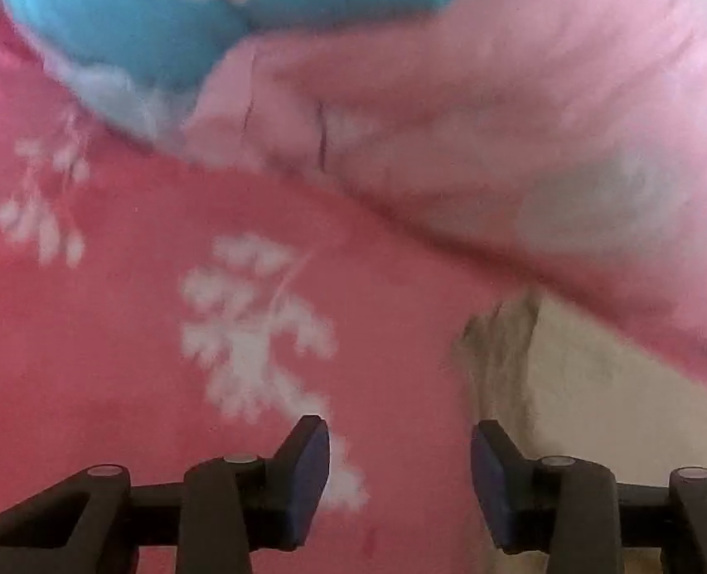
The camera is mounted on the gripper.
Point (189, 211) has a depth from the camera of 34 centimetres.
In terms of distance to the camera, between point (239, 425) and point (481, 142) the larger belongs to point (481, 142).
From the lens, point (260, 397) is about 23 centimetres away.
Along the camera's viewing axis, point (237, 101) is 37 centimetres out.
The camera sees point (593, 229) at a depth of 40 centimetres.
